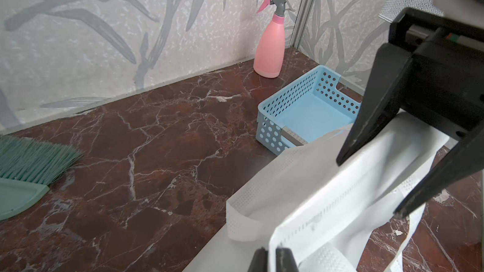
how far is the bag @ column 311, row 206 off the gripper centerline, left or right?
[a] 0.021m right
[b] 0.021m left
[a] 0.021m right

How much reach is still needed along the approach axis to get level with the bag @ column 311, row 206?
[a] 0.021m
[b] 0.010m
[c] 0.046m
[a] 0.021m

